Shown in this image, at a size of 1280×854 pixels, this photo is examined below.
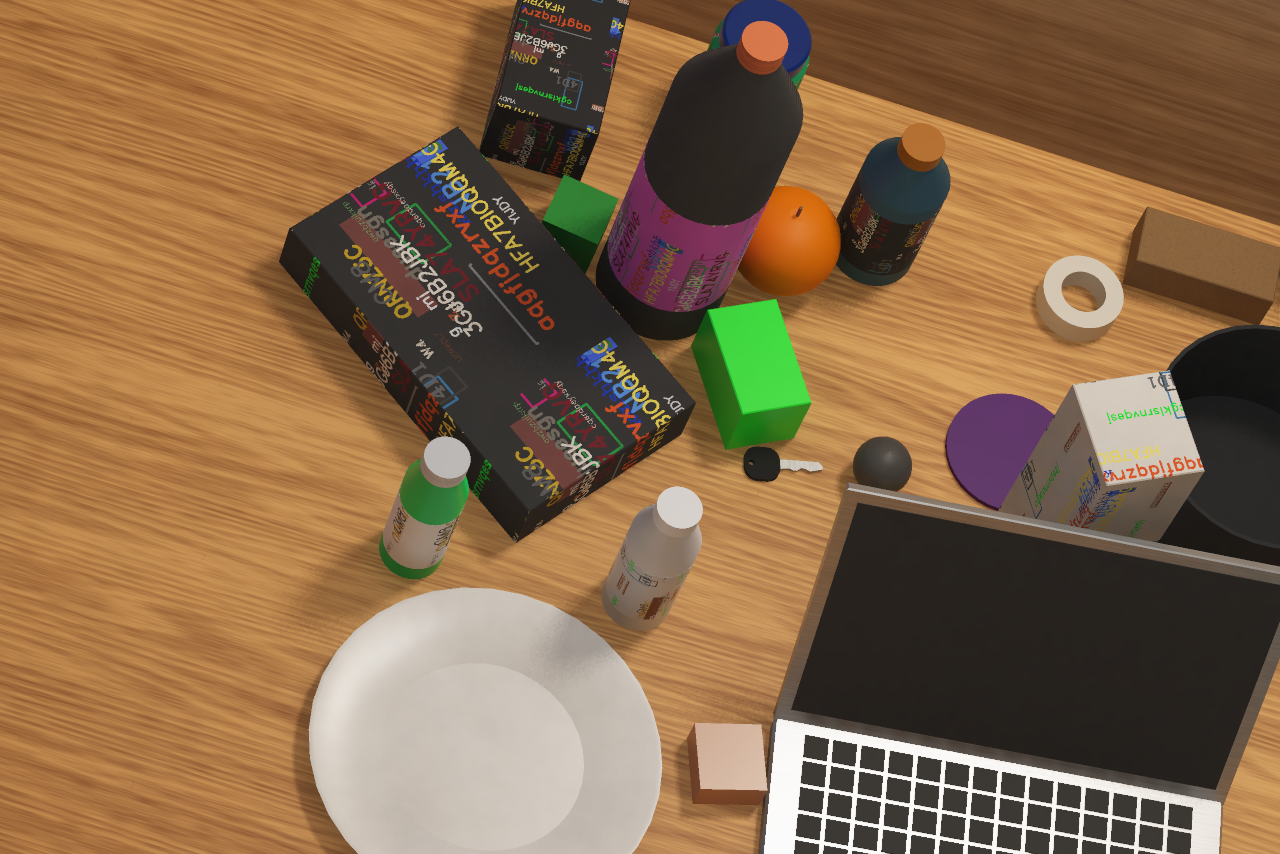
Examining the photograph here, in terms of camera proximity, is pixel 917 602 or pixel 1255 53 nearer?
pixel 917 602

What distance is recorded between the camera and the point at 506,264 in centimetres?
357.4

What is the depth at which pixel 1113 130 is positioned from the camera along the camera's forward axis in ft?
13.52

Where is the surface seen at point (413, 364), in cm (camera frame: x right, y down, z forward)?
(-14.9, -4.1, 352.3)

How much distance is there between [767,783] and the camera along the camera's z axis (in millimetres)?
3474

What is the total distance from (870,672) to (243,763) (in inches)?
16.12

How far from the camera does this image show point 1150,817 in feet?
11.54

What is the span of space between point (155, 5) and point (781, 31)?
1.660 feet

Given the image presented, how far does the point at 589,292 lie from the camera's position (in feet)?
11.74

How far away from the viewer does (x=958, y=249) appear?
371.3 cm

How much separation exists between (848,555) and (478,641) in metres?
0.25

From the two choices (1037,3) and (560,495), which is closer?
(560,495)

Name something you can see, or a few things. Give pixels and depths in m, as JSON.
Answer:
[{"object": "plate", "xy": [483, 732], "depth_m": 3.454}, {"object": "bottle", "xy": [654, 560], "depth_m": 3.437}]

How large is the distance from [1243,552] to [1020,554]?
0.20m

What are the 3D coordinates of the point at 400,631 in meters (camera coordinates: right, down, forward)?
(-0.155, 0.132, 3.466)

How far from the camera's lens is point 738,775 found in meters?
3.46

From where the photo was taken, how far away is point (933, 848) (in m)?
3.47
